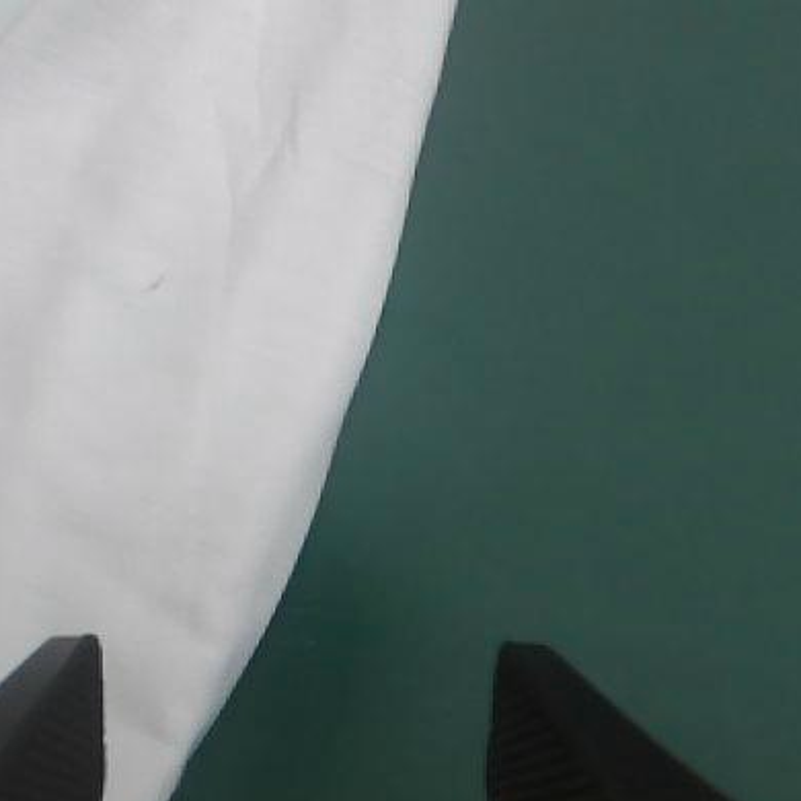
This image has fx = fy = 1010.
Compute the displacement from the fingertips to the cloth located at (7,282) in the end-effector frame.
Left: 0.076 metres, up: 0.018 metres, forward: 0.167 metres
